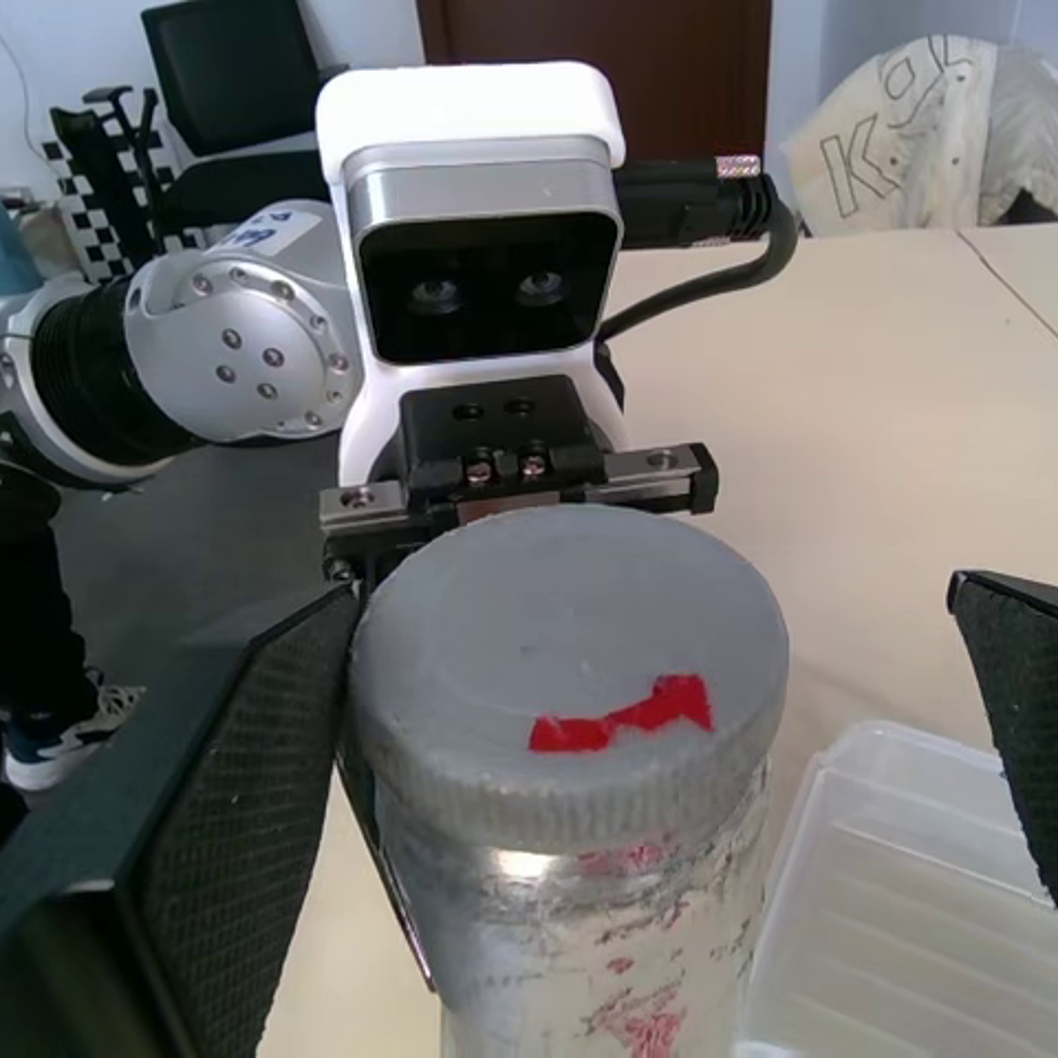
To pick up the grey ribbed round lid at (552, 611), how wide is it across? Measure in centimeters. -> about 4.4 cm
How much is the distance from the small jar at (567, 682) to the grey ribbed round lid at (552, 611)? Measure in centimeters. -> about 1.2 cm
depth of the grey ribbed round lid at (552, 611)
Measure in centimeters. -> about 9.4 cm
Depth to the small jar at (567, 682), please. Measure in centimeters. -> about 8.4 cm
